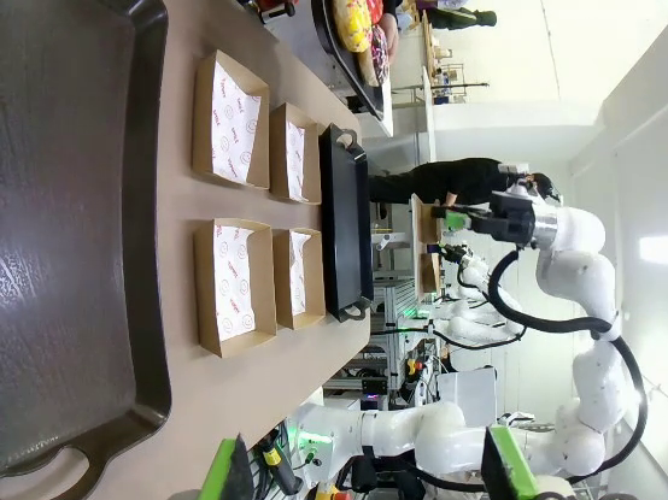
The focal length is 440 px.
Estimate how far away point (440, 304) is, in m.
2.949
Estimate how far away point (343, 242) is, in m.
0.913
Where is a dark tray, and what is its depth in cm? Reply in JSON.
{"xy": [346, 174], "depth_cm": 94.1}
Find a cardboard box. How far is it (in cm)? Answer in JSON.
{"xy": [261, 240], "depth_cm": 53.4}
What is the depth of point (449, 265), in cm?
305.3
